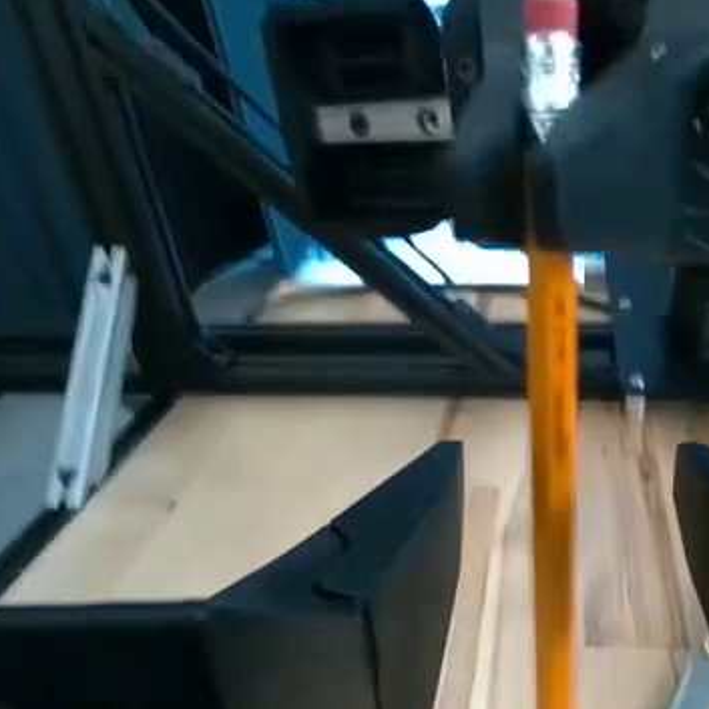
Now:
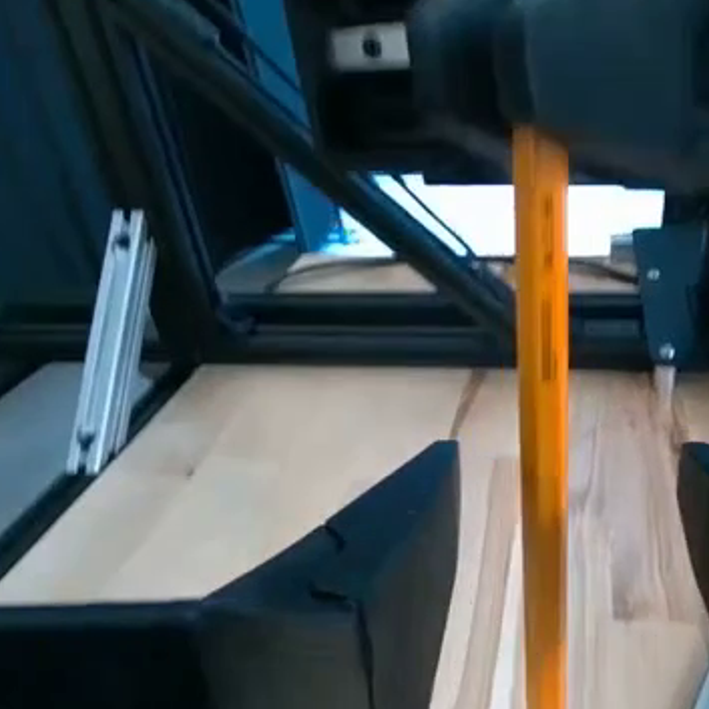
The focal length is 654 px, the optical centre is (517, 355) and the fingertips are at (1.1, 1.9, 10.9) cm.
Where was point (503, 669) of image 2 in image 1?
[478, 694]
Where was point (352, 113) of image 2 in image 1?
[341, 182]
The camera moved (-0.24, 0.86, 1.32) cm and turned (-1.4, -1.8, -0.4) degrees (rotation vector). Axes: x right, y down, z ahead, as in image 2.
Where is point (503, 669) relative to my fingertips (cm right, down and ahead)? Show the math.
In image 1: (478, 694)
Lens distortion: small
Without the rotation = (478, 694) rotated by (1.4, 1.8, 0.4) degrees = (497, 673)
Disparity in x = 497 - 503 = -6 px, too small to triangulate
Estimated depth ≈ 24.1 cm
Right of the camera = (x - centre x) × depth / focal length = (503 - 517) × 24.1 / 654 = -0.5 cm
Down from the camera = (y - centre y) × depth / focal length = (669 - 355) × 24.1 / 654 = 11.6 cm
From the fingertips = (right, down, depth) - fingertips = (-0.5, 11.6, 24.1) - (1.1, 1.9, 10.9) = (-1.6, 9.7, 13.2) cm
If I closed now, would that point be between the fingertips? no
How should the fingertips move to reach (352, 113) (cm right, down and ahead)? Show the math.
In image 1: (341, 182)
Lens distortion: small
Without the rotation = (341, 182) rotated by (1.4, 1.8, 0.4) degrees = (363, 165)
Disparity in y = 165 - 113 = 52 px
Pixels from centre = 165 - 355 = -190 px
Depth = (focal length × move down - pixels from centre × move ahead) / disparity = (654 × 0.86 - (-190) × 1.32) / 52 = (562.44 - (-250.8)) / 52 = 813.24 / 52 = 15.6 cm
Right of the camera = (x - centre x) × depth / focal length = (352 - 517) × 15.6 / 654 = -3.9 cm
Down from the camera = (y - centre y) × depth / focal length = (113 - 355) × 15.6 / 654 = -5.8 cm
From the fingertips = (right, down, depth) - fingertips = (-3.9, -5.8, 15.6) - (1.1, 1.9, 10.9) = (-5.0, -7.7, 4.7) cm
If I closed now, would that point be between the fingertips? no
